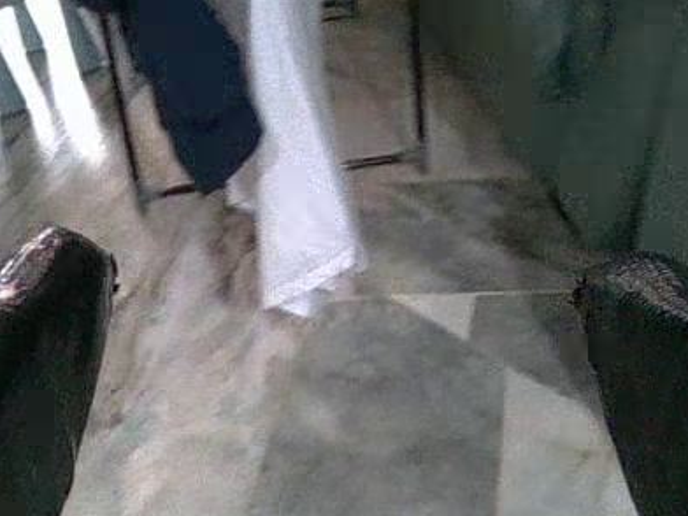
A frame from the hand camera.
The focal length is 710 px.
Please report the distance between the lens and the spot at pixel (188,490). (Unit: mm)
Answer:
Approximately 914 mm.
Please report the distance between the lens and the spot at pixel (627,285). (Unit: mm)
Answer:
Approximately 94 mm.
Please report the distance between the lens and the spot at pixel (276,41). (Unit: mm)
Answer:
Approximately 815 mm.
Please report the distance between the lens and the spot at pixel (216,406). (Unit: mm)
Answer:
Approximately 1007 mm.
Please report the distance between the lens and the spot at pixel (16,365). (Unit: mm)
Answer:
Approximately 67 mm.
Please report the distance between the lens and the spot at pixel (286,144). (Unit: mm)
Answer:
Approximately 869 mm.
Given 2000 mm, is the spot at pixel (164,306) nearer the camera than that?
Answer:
Yes.
